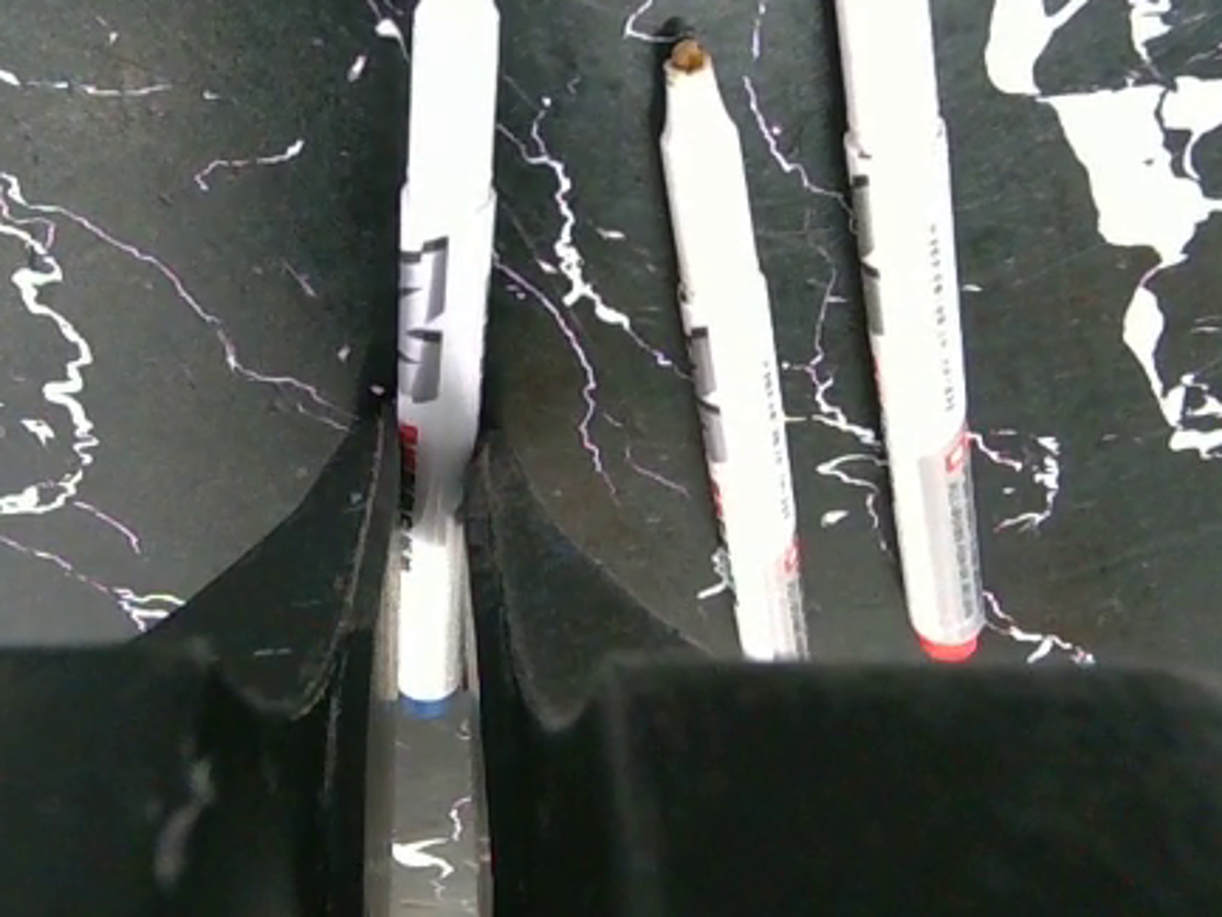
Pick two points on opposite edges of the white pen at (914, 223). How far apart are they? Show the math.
Actual size ≈ 1.0 cm
Opposite edges: (858, 229), (953, 219)
Apparent size = √((953 − 858)² + (229 − 219)²) = 96 px
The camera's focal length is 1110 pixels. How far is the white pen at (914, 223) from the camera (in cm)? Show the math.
Distance from the camera = focal length × actual size / apparent size = 1110 × 1.0 / 96 = 11.6 cm
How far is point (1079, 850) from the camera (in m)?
0.030
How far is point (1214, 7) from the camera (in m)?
0.112
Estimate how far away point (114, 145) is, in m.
0.119
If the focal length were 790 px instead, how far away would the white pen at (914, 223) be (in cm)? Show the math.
Distance from the camera = focal length × actual size / apparent size = 790 × 1.0 / 96 = 8.2 cm
